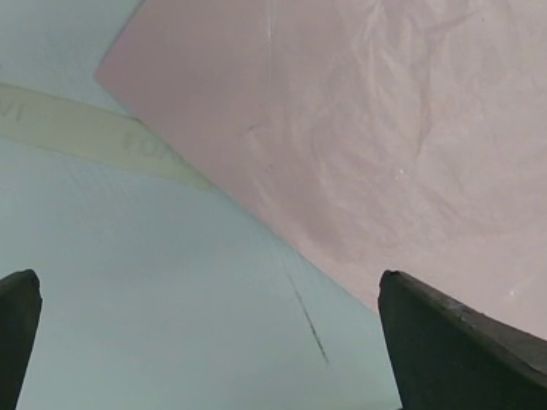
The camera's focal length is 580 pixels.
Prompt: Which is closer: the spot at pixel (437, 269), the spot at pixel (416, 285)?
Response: The spot at pixel (416, 285)

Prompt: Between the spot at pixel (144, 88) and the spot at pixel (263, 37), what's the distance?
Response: ~5.7 cm

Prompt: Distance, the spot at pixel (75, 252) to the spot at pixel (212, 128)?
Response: ~9.8 cm

